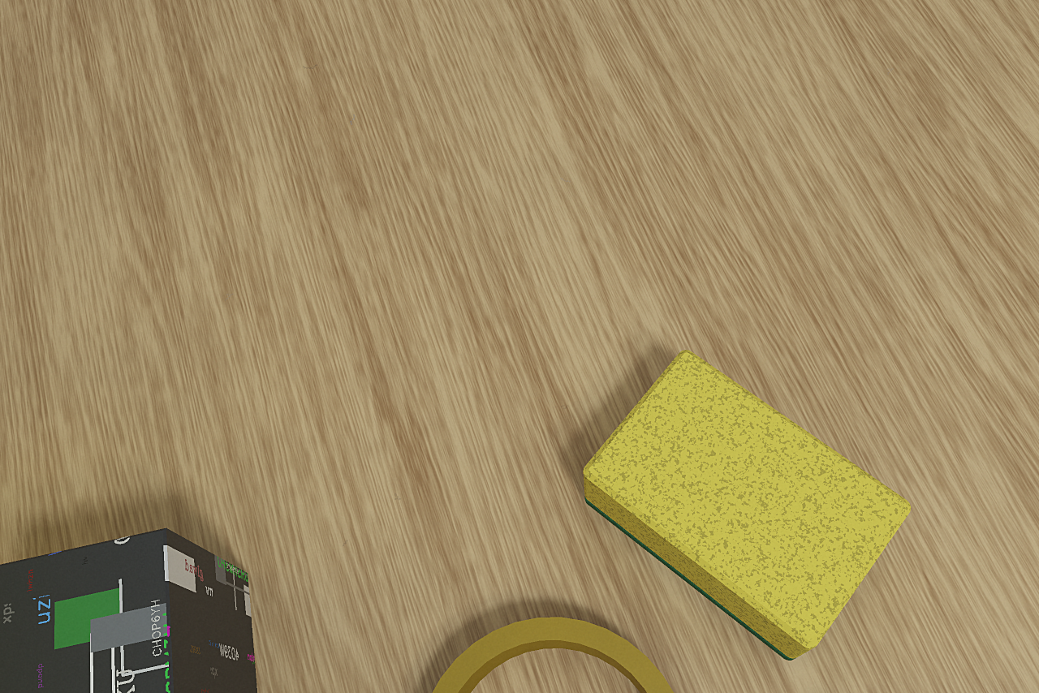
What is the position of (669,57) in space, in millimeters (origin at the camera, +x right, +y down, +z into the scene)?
(71, -138, 451)

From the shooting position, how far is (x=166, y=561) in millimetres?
291

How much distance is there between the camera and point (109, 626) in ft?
0.931

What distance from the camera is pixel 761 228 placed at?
1.342 feet

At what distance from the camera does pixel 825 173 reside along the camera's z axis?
418 mm

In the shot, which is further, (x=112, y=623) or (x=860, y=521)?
(x=860, y=521)

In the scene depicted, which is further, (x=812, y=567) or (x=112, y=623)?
(x=812, y=567)

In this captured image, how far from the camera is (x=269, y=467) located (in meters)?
0.382

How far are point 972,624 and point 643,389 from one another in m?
0.145

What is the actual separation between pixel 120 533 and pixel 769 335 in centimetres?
27.3

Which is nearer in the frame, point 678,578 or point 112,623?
point 112,623

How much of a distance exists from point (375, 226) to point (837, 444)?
217 mm

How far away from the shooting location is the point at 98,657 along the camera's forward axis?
28.0 centimetres

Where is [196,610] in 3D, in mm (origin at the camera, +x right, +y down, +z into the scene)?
(-104, 86, 306)

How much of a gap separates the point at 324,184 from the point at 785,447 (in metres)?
0.239

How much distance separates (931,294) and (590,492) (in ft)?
0.553

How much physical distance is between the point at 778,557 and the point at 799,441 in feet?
0.138

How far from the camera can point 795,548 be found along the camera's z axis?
0.313 metres

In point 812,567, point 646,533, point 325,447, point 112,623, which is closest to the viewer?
point 112,623

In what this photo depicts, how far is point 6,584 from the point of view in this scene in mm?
292

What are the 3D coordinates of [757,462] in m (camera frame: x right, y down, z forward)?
(0.082, 0.040, 0.326)

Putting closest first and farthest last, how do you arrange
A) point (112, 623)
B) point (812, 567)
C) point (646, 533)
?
point (112, 623), point (812, 567), point (646, 533)

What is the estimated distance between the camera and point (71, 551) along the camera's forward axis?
0.966ft
